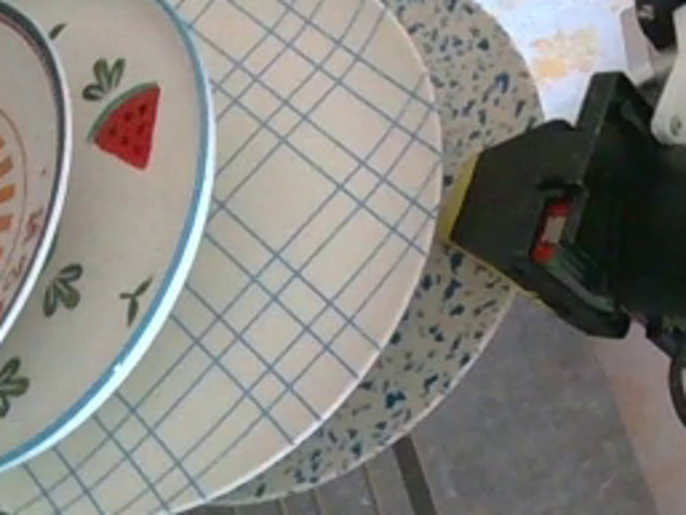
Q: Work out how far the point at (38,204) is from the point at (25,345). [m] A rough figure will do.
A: Around 0.06 meters.
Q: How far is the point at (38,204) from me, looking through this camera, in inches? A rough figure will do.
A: I'd estimate 14 inches.
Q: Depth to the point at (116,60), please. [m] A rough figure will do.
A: About 0.41 meters from the camera.
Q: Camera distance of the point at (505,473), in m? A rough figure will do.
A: Estimated at 0.68 meters.
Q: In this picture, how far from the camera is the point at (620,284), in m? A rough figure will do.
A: The depth is 0.34 meters.
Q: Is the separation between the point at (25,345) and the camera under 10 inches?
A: Nope.
